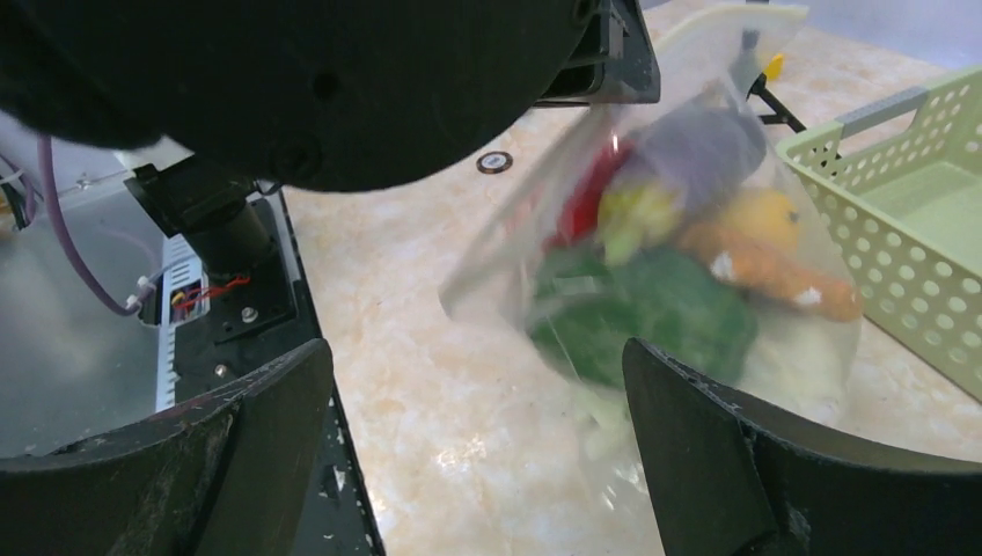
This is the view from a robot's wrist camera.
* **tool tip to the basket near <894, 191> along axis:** 24.6 centimetres.
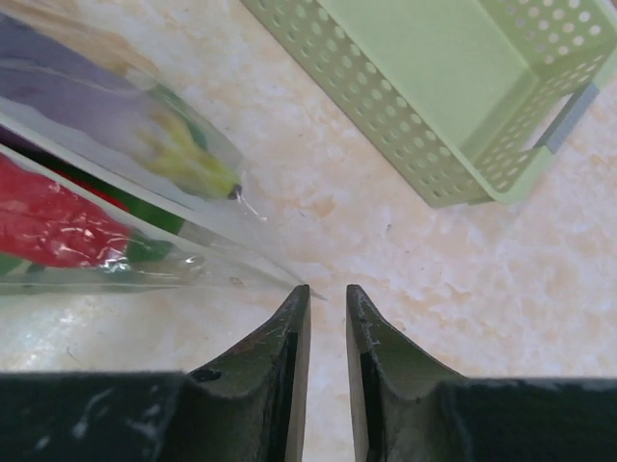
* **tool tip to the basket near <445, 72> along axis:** 27.5 centimetres.
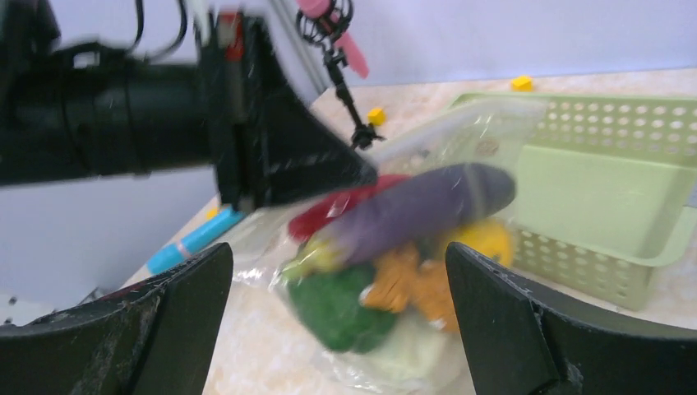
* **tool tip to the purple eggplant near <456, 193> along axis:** 8.0 centimetres.
